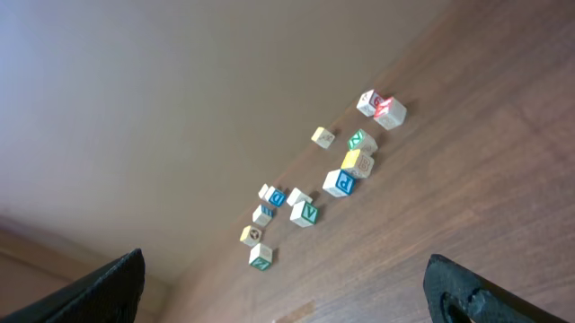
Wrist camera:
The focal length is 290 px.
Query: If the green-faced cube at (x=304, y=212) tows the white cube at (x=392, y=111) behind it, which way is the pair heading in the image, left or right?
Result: left
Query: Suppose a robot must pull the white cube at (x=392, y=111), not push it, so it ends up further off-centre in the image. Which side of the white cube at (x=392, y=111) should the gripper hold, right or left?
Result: right
